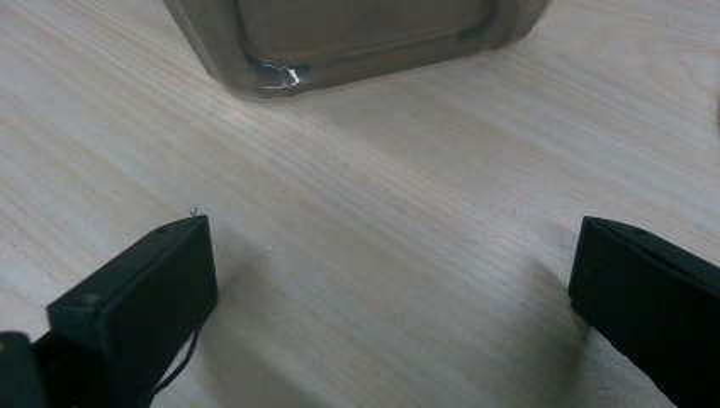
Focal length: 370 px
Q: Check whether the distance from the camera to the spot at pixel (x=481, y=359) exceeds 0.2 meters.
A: no
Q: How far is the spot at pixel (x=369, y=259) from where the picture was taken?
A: The spot at pixel (x=369, y=259) lies at roughly 10.1 centimeters from the camera.
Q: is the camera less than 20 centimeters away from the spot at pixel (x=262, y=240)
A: yes
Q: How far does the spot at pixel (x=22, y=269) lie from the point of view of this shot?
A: The distance from the camera to the spot at pixel (x=22, y=269) is 10.0 centimeters.
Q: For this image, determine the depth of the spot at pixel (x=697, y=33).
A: The distance from the camera to the spot at pixel (x=697, y=33) is 14.2 centimeters.
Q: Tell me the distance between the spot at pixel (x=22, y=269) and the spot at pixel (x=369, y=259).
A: Straight-line distance, the spot at pixel (x=22, y=269) to the spot at pixel (x=369, y=259): 9.5 centimeters.
